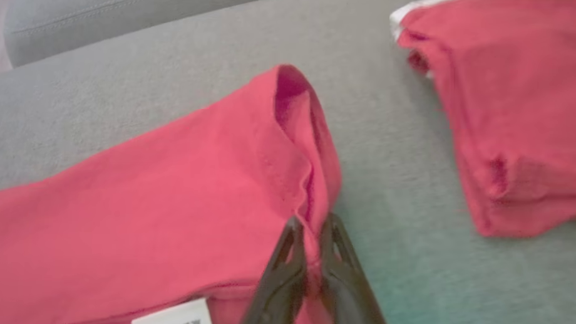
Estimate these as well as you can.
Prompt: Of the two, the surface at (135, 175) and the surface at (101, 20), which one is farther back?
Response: the surface at (101, 20)

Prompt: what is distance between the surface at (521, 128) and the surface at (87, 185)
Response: about 225 mm

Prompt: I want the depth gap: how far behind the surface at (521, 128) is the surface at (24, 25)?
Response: about 337 mm

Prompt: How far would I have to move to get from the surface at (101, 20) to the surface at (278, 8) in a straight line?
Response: about 303 mm

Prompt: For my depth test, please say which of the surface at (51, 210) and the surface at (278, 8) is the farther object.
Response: the surface at (278, 8)

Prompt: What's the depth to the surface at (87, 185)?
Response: about 177 mm

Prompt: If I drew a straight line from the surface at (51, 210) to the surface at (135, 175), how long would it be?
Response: about 49 mm

